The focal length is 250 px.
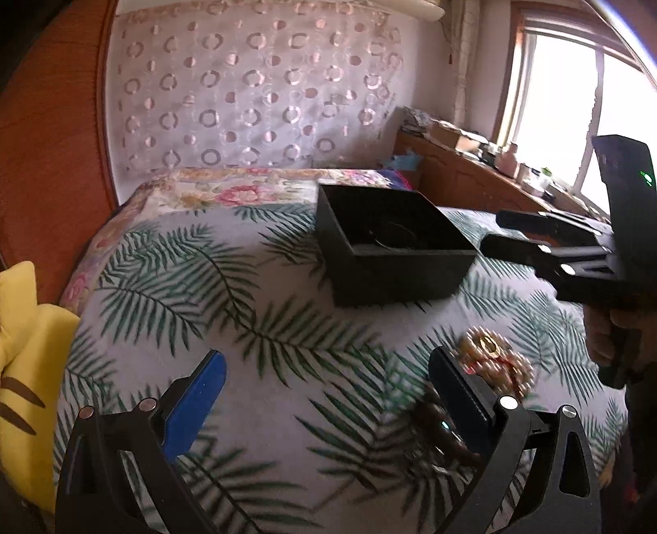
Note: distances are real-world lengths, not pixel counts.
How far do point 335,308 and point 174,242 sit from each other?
0.645 ft

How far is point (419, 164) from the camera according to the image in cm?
175.7

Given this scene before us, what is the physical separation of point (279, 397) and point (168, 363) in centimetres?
8.4

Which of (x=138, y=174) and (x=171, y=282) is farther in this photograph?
(x=138, y=174)

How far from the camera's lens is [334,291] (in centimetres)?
21.6

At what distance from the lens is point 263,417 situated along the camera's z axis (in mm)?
134

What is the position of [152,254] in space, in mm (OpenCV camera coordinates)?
(-192, -27, 227)

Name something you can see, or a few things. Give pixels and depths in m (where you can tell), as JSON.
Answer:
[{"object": "darker string", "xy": [439, 427]}, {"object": "bed", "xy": [263, 337], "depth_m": 0.178}, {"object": "box", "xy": [394, 267], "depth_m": 0.185}]

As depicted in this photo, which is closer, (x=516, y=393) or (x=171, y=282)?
(x=516, y=393)

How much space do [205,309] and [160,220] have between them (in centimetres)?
18.8

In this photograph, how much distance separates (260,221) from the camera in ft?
0.970

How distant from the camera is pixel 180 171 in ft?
3.501

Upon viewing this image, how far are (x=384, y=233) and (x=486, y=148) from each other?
6.116 ft

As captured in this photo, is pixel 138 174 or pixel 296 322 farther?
pixel 138 174

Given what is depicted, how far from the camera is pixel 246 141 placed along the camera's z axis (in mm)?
1680

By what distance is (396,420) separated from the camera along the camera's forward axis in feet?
0.463

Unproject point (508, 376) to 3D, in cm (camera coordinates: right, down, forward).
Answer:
(13.7, 7.3, 14.5)

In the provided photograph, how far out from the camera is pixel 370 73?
1.514 meters
